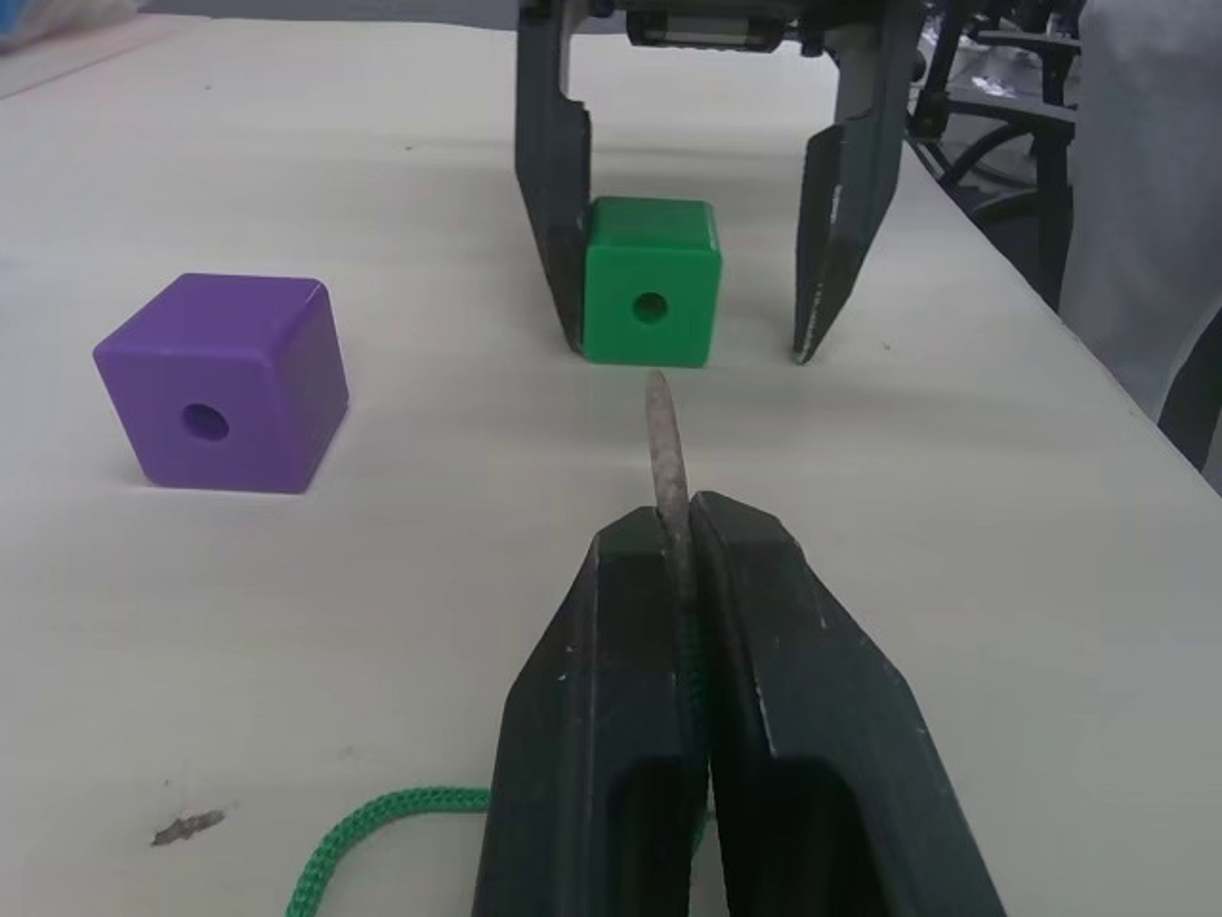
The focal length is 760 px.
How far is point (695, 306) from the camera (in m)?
0.164
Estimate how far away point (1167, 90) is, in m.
0.590
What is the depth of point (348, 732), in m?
0.100
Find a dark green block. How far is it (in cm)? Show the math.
Pixel: (650, 285)
Edges: (648, 366), (654, 198)
Size in the image = sqrt((654 - 648)**2 + (366 - 198)**2) = 168 px
True size ~ 3.9 cm
Distance from the camera = focal length * true size / size in the image = 760 * 3.9 / 168 = 17.6 cm
